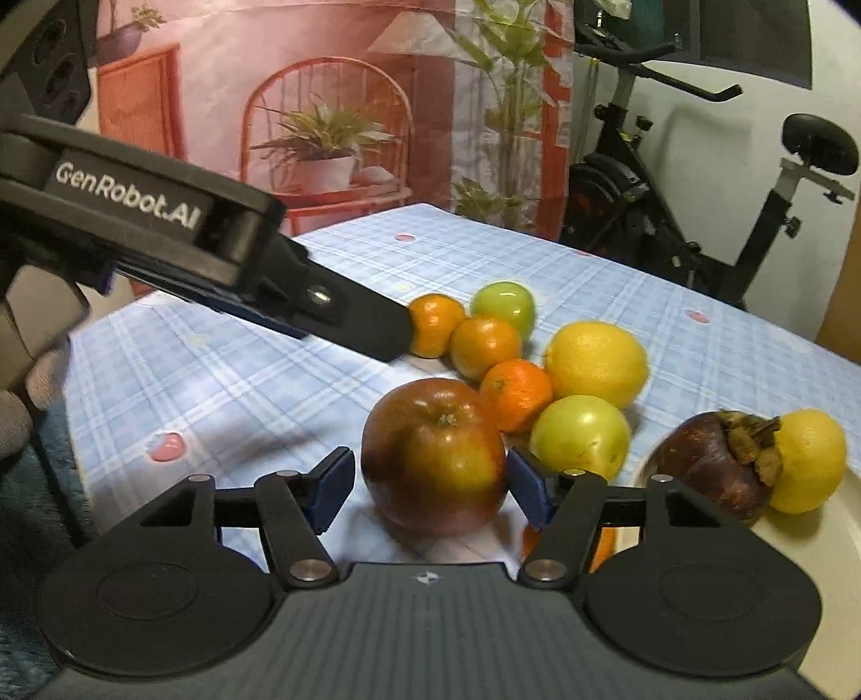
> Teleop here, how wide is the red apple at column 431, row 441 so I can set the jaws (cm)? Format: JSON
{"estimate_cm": 4.6}
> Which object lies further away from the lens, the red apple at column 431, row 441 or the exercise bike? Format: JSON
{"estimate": "exercise bike"}
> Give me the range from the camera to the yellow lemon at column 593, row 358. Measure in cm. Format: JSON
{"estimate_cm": 19.0}
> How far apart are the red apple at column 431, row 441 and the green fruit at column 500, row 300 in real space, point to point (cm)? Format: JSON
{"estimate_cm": 15.2}
